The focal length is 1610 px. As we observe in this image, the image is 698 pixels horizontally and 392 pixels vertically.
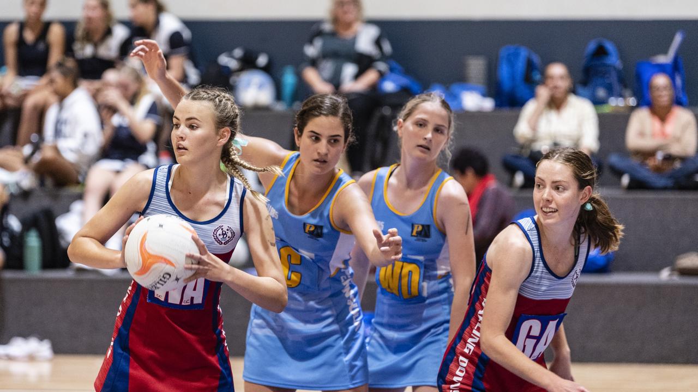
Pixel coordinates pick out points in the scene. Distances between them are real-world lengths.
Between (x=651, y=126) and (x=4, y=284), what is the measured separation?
16.9 ft

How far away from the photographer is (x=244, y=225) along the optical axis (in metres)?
4.92

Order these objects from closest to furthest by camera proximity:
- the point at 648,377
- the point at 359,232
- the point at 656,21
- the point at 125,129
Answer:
the point at 359,232, the point at 648,377, the point at 125,129, the point at 656,21

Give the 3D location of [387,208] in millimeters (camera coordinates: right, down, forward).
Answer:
(152, 49, 6383)

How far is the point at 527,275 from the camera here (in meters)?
4.77

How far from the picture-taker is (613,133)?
1382 centimetres

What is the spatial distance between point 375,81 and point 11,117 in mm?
3409

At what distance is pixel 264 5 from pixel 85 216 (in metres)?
5.63

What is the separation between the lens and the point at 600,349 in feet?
35.2

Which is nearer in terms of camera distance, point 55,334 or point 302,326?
point 302,326

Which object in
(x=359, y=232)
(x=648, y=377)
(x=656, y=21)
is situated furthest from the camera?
(x=656, y=21)

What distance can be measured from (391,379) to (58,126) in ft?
23.0

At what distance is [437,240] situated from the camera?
6207 mm

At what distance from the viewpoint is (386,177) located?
6508mm

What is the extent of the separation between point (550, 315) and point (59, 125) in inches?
323

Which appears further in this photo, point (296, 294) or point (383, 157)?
point (383, 157)

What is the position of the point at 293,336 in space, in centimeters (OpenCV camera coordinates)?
(-20, 52, 590)

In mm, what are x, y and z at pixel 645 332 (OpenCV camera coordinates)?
(1969, 907, 10719)

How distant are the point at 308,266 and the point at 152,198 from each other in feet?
4.06

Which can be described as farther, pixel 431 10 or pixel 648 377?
pixel 431 10

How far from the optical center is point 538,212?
15.9 ft

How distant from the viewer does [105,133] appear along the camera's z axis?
13062mm

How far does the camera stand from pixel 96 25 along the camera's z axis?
45.5 ft
